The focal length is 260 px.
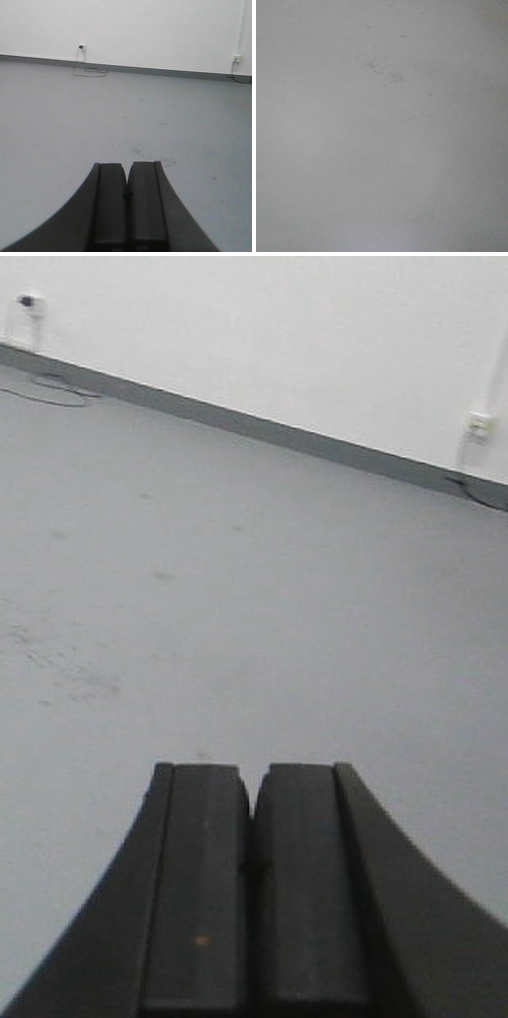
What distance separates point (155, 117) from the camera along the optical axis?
2319mm

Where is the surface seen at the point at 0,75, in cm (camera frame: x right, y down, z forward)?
(-169.7, -68.2, 352.0)

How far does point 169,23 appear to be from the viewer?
126.80 inches

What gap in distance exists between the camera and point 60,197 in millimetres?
1408

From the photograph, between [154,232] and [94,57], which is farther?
[94,57]

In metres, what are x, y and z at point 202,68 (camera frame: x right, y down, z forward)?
(0.979, -0.751, 3.330)

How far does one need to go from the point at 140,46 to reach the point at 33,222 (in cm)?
276.4

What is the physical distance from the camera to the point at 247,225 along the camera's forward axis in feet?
4.085

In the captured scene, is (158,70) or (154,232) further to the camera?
(158,70)

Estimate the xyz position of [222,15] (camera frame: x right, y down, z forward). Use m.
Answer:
(1.130, -1.292, 2.997)

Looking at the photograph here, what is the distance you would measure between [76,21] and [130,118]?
2048 millimetres

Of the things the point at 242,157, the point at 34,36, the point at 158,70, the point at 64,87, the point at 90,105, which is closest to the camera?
the point at 242,157

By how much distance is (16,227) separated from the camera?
123.0cm

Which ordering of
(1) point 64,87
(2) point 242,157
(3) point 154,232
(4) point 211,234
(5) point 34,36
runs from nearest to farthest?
(3) point 154,232 → (4) point 211,234 → (2) point 242,157 → (1) point 64,87 → (5) point 34,36

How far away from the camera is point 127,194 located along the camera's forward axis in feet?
0.412

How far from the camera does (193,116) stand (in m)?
2.331

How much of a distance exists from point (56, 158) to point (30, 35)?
9.548 feet

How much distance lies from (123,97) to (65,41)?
1.658m

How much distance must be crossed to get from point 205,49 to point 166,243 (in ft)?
11.238

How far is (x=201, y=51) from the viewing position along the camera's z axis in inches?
127.69

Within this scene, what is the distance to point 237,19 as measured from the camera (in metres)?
2.967

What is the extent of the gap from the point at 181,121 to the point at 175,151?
50.4 cm

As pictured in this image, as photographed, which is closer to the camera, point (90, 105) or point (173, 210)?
point (173, 210)
